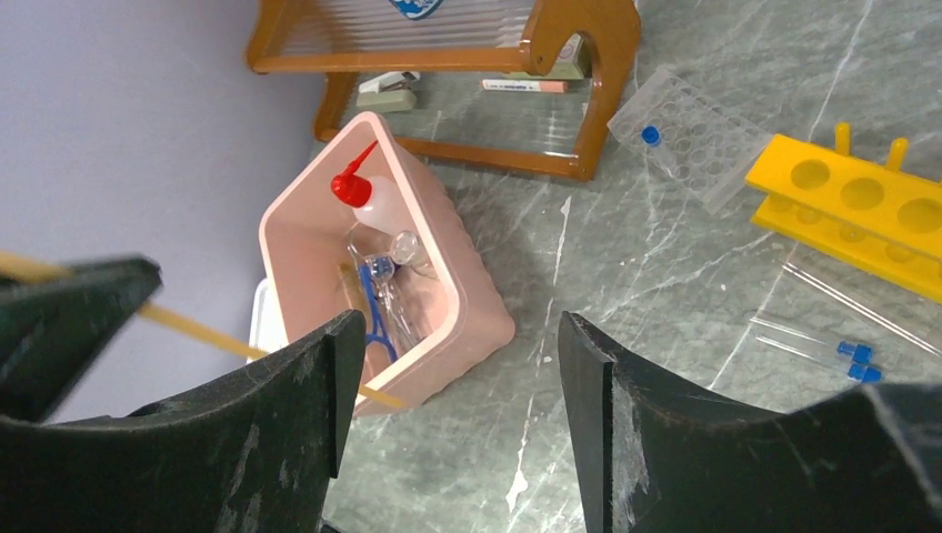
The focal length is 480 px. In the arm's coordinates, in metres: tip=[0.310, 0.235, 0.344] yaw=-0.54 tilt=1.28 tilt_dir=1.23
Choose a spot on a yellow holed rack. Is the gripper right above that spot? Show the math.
Yellow holed rack: at (854, 208)
Spot straight below the gripper: (687, 397)
Error right in the image ≈ 0.134 m
Error up in the image ≈ 0.106 m
Image right, in the arm's axes = (cos(yaw), sin(yaw)) = (cos(-0.54), sin(-0.54)) = (0.858, -0.514)
Image up, in the arm's axes = (-sin(yaw), cos(yaw)) = (0.514, 0.858)
Move = error right · image right + error up · image up = 0.134 · (0.858, -0.514) + 0.106 · (0.514, 0.858) = (0.169, 0.022) m
New position = tip + move = (0.310, 0.235) + (0.169, 0.022) = (0.479, 0.257) m
Distance to move = √(0.169² + 0.022²) = 0.170 m
Lined up (within 0.02 m)? 0.170 ≥ 0.02, so no
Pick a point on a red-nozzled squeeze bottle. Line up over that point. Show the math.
Red-nozzled squeeze bottle: at (371, 194)
Spot straight below the gripper: (687, 397)
Error right in the image ≈ -0.277 m
Error up in the image ≈ 0.220 m
Image right, in the arm's axes = (cos(yaw), sin(yaw)) = (cos(-0.54), sin(-0.54)) = (0.858, -0.514)
Image up, in the arm's axes = (-sin(yaw), cos(yaw)) = (0.514, 0.858)
Move = error right · image right + error up · image up = -0.277 · (0.858, -0.514) + 0.220 · (0.514, 0.858) = (-0.125, 0.331) m
New position = tip + move = (0.310, 0.235) + (-0.125, 0.331) = (0.185, 0.566) m
Distance to move = √((-0.125)² + 0.331²) = 0.354 m
Already lined up (within 0.02 m)? 0.354 ≥ 0.02, so no
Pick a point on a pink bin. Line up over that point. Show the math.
Pink bin: at (456, 304)
Spot straight below the gripper: (687, 397)
Error right in the image ≈ -0.139 m
Error up in the image ≈ 0.068 m
Image right, in the arm's axes = (cos(yaw), sin(yaw)) = (cos(-0.54), sin(-0.54)) = (0.858, -0.514)
Image up, in the arm's axes = (-sin(yaw), cos(yaw)) = (0.514, 0.858)
Move = error right · image right + error up · image up = -0.139 · (0.858, -0.514) + 0.068 · (0.514, 0.858) = (-0.084, 0.130) m
New position = tip + move = (0.310, 0.235) + (-0.084, 0.130) = (0.226, 0.365) m
Distance to move = √((-0.084)² + 0.130²) = 0.155 m
Already lined up (within 0.02 m)? 0.155 ≥ 0.02, so no
